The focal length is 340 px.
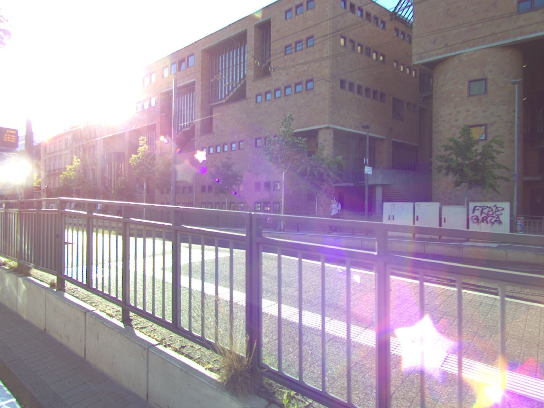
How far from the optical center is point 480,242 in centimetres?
1130

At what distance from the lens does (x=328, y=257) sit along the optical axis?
9646 millimetres

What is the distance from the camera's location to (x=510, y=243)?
11.3 meters

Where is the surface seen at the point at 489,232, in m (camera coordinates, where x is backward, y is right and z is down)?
(-12.10, 7.38, 0.94)

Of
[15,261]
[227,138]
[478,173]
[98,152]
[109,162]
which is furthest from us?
[98,152]

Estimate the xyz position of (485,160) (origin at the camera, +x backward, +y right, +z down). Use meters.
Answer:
(-21.32, 12.79, -2.55)

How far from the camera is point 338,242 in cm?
1236

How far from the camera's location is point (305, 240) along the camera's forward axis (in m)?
13.2

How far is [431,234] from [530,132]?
71.2ft

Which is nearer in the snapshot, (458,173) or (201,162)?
(458,173)

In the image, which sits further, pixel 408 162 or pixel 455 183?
pixel 408 162

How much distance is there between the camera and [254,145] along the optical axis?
34.8 metres

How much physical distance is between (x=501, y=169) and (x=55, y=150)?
3028 inches

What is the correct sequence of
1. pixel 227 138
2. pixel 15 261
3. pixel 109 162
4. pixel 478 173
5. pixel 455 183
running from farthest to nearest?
pixel 109 162, pixel 227 138, pixel 455 183, pixel 478 173, pixel 15 261

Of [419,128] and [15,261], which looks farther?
[419,128]

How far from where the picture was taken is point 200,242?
13587 millimetres

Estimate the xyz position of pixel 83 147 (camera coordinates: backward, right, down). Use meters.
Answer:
(-58.18, -33.53, -9.76)

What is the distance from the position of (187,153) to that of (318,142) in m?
17.6

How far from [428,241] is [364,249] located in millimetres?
2175

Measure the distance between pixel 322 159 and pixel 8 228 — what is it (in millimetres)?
23986

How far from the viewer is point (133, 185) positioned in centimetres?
5101

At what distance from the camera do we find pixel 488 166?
2104 cm

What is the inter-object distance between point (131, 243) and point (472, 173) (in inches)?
808
